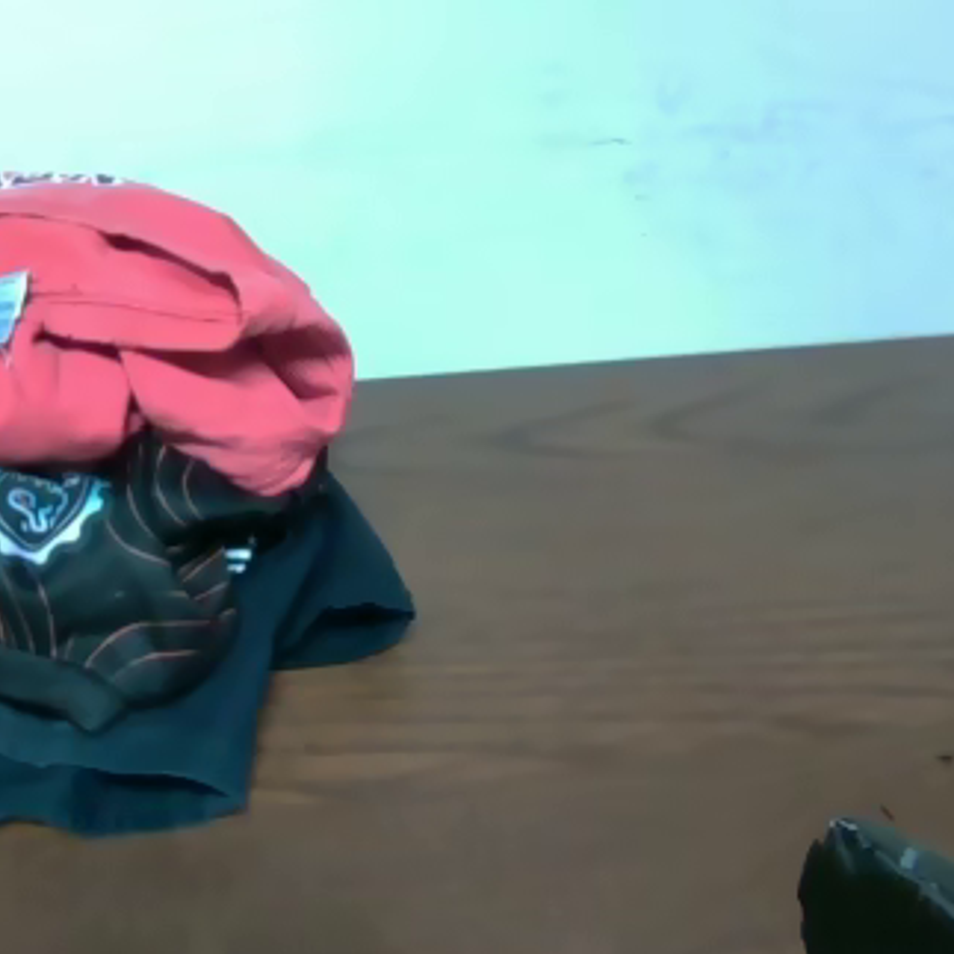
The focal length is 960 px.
Along the tool's pointing axis, how far past the tip is the red cloth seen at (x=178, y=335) (centimetres)? Format: JSON
Answer: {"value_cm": 26}
For the red cloth, what's the left/right correction for the gripper (centimetres)? Format: JSON Use signs: + is right.
Answer: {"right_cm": -6}
